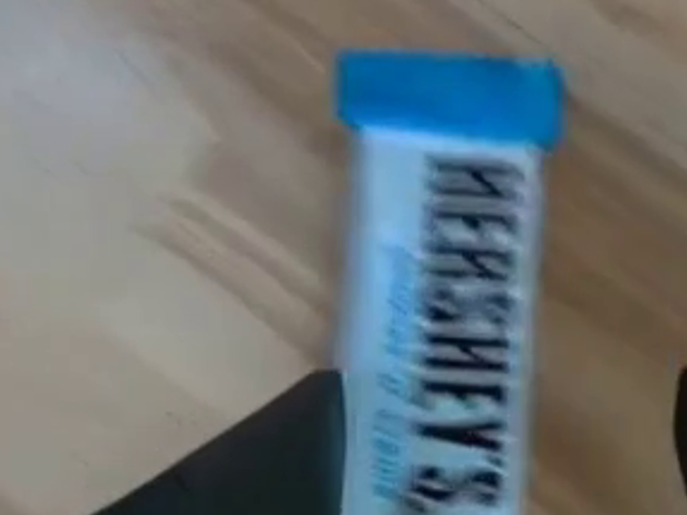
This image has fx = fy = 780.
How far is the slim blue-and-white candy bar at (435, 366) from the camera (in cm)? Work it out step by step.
Real size ≈ 3.1 cm
Edges: (334, 362), (532, 371)
Size in pixels = √((532 − 334)² + (371 − 362)²) = 198 px
Depth = focal length × real size / size in pixels = 780 × 3.1 / 198 = 12.2 cm
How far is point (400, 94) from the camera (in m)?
0.12
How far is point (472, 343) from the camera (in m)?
0.12
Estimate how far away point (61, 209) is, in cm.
13.6
